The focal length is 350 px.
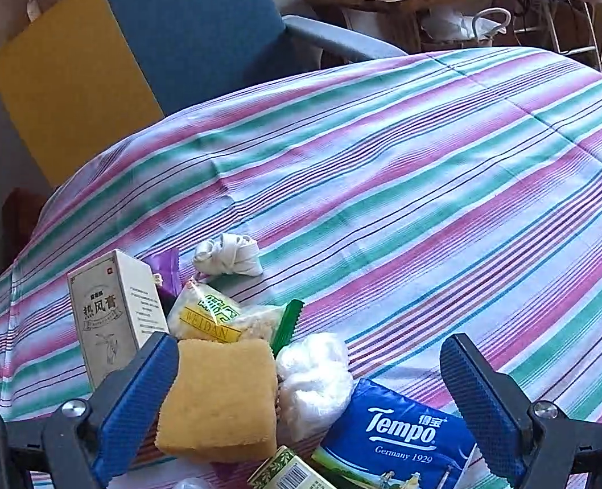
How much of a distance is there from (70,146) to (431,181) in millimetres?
858

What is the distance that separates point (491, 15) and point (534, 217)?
759mm

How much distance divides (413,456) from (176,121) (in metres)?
0.407

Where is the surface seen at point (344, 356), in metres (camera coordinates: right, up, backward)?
(0.023, -0.061, -0.182)

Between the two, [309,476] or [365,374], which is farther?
[365,374]

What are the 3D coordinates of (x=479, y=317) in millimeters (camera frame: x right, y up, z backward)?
(114, -47, -199)

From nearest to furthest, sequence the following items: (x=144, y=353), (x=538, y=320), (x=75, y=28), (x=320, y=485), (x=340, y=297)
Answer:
(x=144, y=353) < (x=320, y=485) < (x=538, y=320) < (x=340, y=297) < (x=75, y=28)

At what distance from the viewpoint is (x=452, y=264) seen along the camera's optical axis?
0.230m

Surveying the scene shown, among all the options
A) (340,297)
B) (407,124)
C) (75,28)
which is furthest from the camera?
(75,28)

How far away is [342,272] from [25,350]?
0.362m

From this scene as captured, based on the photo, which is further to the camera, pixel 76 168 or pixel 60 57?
pixel 76 168

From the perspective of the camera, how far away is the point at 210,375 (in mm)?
160

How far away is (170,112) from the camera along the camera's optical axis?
78.0 centimetres

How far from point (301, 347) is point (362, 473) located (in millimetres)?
78

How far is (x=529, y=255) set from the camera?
21.2 cm

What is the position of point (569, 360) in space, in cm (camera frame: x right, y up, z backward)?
(16.1, -7.1, -15.7)

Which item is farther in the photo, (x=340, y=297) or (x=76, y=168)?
(x=76, y=168)

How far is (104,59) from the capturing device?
2.155ft

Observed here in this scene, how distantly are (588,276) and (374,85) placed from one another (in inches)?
13.03

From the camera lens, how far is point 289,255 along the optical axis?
280 millimetres

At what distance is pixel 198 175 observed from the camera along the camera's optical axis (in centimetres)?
35.8

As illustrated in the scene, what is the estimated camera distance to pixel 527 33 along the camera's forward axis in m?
1.132

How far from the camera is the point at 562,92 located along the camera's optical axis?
1.025ft
